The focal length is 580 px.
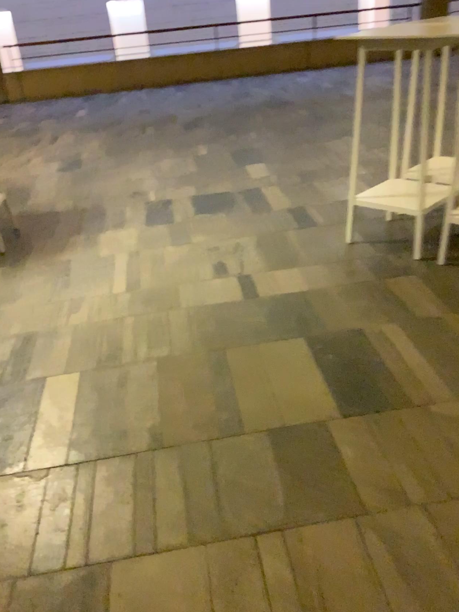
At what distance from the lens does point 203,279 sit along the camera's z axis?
3353mm

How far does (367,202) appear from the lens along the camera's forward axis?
3.45 m

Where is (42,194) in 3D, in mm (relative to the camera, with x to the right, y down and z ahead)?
(-1597, -951, 5003)

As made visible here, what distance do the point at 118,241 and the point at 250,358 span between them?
178cm

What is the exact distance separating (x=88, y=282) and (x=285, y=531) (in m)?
2.15

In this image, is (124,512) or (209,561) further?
(124,512)

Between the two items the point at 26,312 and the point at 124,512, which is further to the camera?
the point at 26,312

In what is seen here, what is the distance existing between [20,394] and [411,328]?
1.77 m

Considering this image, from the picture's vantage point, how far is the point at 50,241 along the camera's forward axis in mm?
4126

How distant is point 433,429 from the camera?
6.81 ft

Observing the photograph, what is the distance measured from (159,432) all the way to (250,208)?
8.12ft

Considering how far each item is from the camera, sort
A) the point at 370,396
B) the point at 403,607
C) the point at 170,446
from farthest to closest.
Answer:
the point at 370,396 → the point at 170,446 → the point at 403,607

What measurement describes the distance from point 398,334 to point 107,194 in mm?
3059

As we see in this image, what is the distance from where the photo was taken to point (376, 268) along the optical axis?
3.27 m

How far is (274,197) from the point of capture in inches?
177

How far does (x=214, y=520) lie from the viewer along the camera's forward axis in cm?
181

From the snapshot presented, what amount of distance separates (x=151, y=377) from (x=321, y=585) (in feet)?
3.96

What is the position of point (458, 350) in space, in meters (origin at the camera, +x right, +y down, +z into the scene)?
(0.98, 0.19, 2.48)

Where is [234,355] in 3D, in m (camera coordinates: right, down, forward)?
(0.02, 0.22, 2.62)

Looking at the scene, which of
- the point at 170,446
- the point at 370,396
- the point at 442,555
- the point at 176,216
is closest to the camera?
the point at 442,555

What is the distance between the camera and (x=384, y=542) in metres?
1.68

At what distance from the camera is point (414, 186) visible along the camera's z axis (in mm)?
3575

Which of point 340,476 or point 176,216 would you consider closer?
point 340,476
